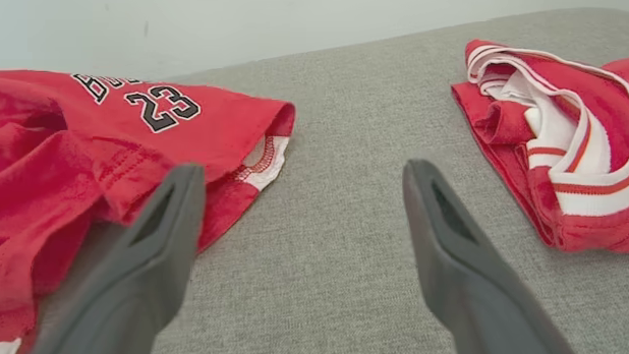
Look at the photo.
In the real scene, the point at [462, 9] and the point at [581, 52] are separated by 28.1 cm, point to point.
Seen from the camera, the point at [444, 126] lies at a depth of 30.7 cm.
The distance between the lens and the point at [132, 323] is 7.5 cm.
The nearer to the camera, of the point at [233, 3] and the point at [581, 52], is the point at [581, 52].
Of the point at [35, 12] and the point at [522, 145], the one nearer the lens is the point at [522, 145].
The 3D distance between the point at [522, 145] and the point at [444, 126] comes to 5.9 cm.
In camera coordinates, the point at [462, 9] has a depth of 63.5 cm.
